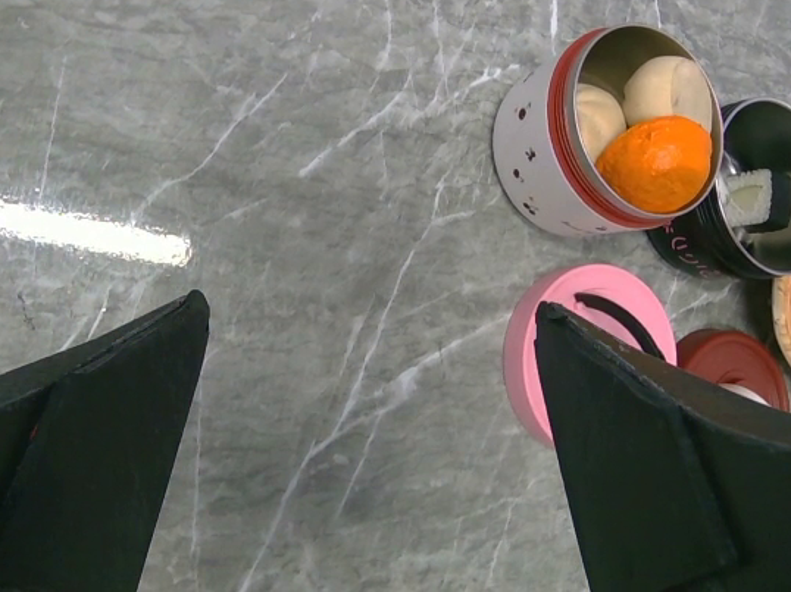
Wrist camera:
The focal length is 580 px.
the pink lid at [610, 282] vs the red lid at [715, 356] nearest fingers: The pink lid.
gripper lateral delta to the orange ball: Right: 14 cm.
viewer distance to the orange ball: 29 cm.
